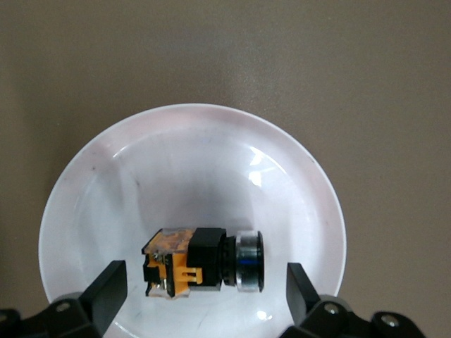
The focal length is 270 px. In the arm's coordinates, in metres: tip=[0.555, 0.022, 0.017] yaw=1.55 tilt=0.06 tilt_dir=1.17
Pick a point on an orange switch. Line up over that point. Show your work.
Orange switch: pixel (200, 267)
Going straight down, the gripper lands at: (209, 269)
Gap right in the image ≈ -0.005 m
Gap up in the image ≈ 0.010 m
Image right, in the arm's axes = (cos(yaw), sin(yaw)) = (cos(1.55), sin(1.55)) = (0.021, 1.000)
Image up, in the arm's axes = (-sin(yaw), cos(yaw)) = (-1.000, 0.021)
Move = gap right * image right + gap up * image up = -0.005 * (0.021, 1.000) + 0.010 * (-1.000, 0.021) = (-0.010, -0.005) m
Goal = tip + move = (0.555, 0.022) + (-0.010, -0.005) = (0.545, 0.017) m
Distance to move = sqrt((-0.010)^2 + (-0.005)^2) = 0.011 m
Lined up before moving (within 0.02 m)? 0.011 < 0.02, so yes
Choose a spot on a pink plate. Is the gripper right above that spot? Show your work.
Pink plate: pixel (183, 163)
Going straight down, the gripper lands at: (209, 269)
Gap right in the image ≈ -0.015 m
Gap up in the image ≈ 0.063 m
Image right, in the arm's axes = (cos(yaw), sin(yaw)) = (cos(1.55), sin(1.55)) = (0.021, 1.000)
Image up, in the arm's axes = (-sin(yaw), cos(yaw)) = (-1.000, 0.021)
Move = gap right * image right + gap up * image up = -0.015 * (0.021, 1.000) + 0.063 * (-1.000, 0.021) = (-0.063, -0.014) m
Goal = tip + move = (0.555, 0.022) + (-0.063, -0.014) = (0.492, 0.008) m
Distance to move = sqrt((-0.063)^2 + (-0.014)^2) = 0.065 m
Lined up (within 0.02 m)? 0.065 >= 0.02, so no
